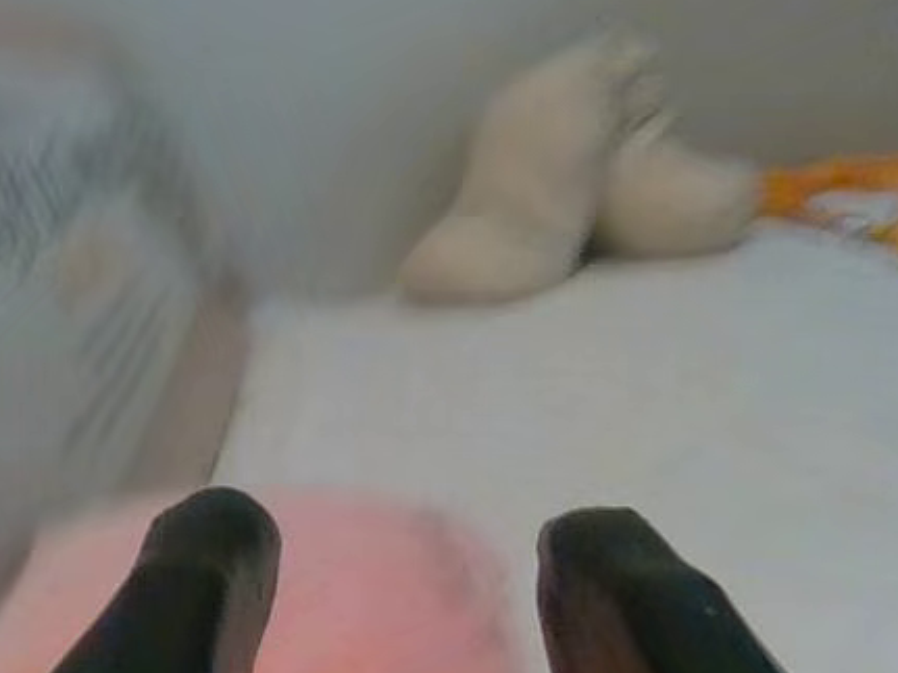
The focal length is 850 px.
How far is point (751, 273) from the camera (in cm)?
92.7
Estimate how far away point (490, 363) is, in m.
0.848
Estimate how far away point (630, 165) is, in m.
1.058
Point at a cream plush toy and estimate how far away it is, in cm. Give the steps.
Location: (576, 159)
Edges: (540, 66), (583, 249)
Size in pixels = sqrt((583 - 540)^2 + (249 - 66)^2) = 188 px
True size ≈ 23.5 cm
Distance from the camera = focal length * true size / size in pixels = 850 * 23.5 / 188 = 106.2 cm
